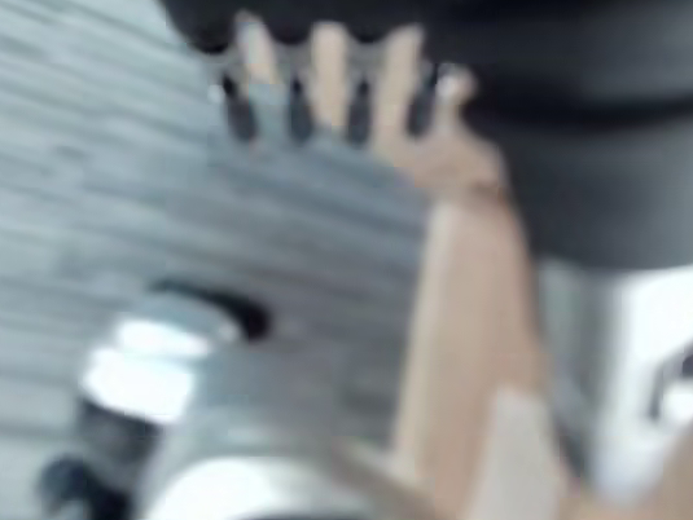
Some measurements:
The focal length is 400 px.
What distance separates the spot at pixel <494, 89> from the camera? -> 12.0cm
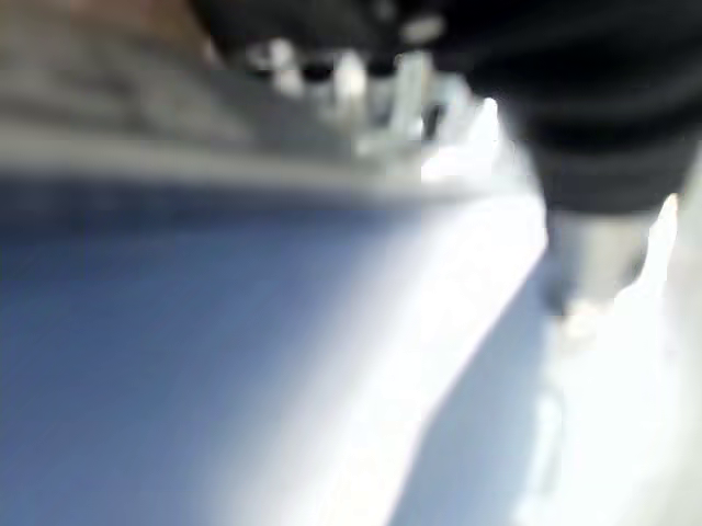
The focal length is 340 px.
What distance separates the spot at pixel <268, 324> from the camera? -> 16.5cm
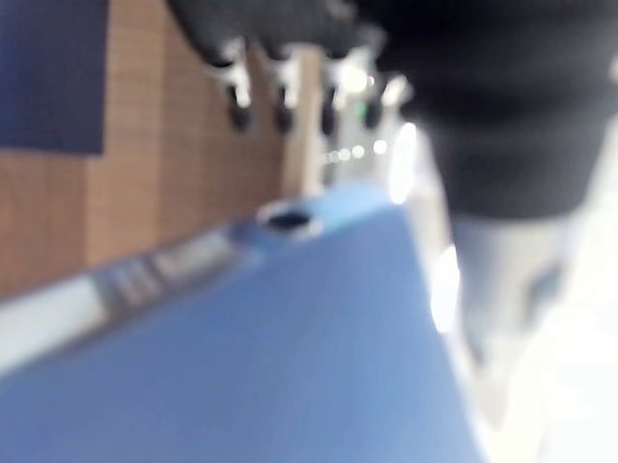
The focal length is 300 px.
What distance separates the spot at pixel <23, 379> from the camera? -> 8.6cm
